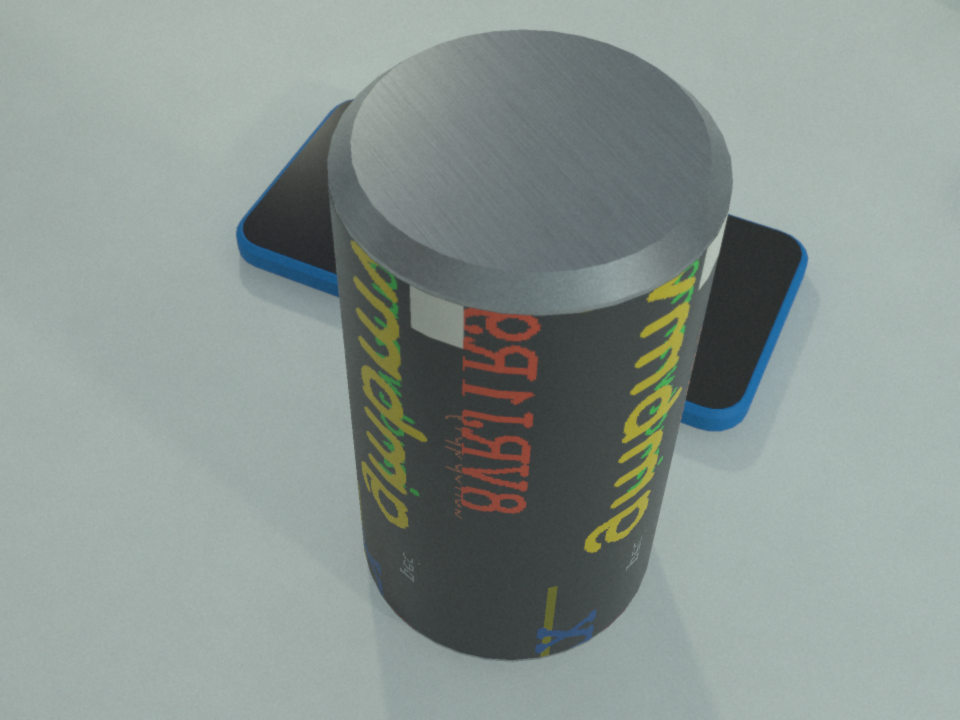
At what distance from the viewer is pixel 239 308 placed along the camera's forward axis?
34.9 centimetres

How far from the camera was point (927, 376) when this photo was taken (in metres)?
0.338

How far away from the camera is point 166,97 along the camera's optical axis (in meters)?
0.403

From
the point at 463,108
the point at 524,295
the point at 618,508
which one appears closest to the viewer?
the point at 524,295

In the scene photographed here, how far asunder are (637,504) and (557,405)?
0.156 ft

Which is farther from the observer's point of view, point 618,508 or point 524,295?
point 618,508

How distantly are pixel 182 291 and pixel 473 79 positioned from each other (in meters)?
0.157

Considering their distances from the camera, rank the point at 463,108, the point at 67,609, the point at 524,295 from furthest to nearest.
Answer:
the point at 67,609
the point at 463,108
the point at 524,295

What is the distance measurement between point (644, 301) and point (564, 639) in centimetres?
10.5

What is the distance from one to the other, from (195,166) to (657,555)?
7.08 inches

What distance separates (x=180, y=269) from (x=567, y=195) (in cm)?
18.2

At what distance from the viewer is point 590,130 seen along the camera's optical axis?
212 mm

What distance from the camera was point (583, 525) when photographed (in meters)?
0.243

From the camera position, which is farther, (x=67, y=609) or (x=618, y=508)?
(x=67, y=609)

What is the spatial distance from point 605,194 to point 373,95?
0.044 meters

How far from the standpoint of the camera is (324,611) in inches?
11.52

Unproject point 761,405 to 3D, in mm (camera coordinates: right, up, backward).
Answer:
(71, -12, -331)

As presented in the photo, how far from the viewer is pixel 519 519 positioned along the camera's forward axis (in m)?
0.237

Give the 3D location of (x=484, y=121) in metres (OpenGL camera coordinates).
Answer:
(0.001, 0.039, -0.213)

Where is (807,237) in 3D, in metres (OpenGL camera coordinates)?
(0.092, 0.035, -0.369)

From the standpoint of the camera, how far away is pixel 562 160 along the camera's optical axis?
20.8 centimetres

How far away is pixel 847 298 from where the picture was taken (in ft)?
1.165

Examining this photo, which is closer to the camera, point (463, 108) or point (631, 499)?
point (463, 108)
